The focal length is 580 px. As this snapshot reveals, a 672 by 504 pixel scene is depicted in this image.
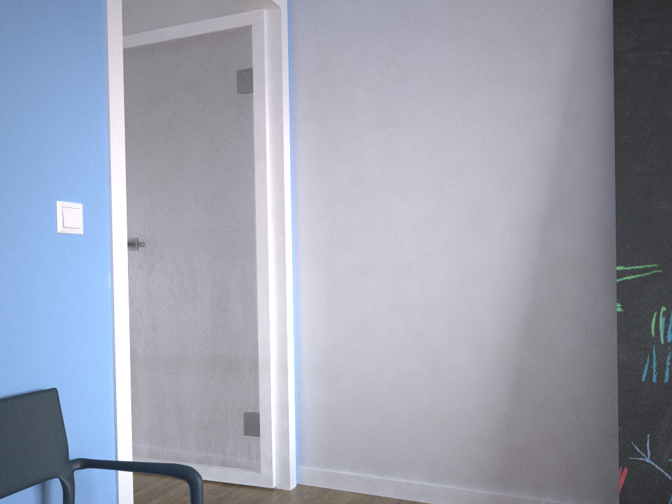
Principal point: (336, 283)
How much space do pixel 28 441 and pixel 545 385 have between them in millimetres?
1702

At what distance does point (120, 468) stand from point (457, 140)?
1.67 metres

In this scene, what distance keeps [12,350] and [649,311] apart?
1.84 meters

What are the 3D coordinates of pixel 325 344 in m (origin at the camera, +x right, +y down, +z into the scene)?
(-0.05, 0.27, 2.53)

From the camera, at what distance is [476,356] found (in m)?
2.26

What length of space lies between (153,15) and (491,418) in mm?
2468

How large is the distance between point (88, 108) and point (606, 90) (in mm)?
1706

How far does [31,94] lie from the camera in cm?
139

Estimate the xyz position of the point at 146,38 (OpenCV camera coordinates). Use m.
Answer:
(-0.88, -1.14, 2.70)

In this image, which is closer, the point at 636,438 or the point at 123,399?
the point at 123,399

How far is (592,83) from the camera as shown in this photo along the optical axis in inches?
81.6

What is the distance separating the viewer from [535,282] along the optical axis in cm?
217

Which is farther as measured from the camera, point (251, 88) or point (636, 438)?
point (251, 88)

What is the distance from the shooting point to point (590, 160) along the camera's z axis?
82.0 inches

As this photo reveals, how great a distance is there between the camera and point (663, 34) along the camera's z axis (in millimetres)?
1925

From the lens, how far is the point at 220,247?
2.59m

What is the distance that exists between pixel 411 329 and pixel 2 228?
1.53m

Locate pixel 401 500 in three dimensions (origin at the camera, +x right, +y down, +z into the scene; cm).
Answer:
(27, 89, 238)

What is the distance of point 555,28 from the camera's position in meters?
2.12

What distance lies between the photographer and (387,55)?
239 cm

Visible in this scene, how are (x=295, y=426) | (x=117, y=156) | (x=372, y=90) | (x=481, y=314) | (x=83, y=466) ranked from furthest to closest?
1. (x=295, y=426)
2. (x=372, y=90)
3. (x=481, y=314)
4. (x=117, y=156)
5. (x=83, y=466)

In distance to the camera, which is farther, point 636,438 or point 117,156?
point 636,438

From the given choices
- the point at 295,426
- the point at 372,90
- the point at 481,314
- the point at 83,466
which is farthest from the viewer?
the point at 295,426
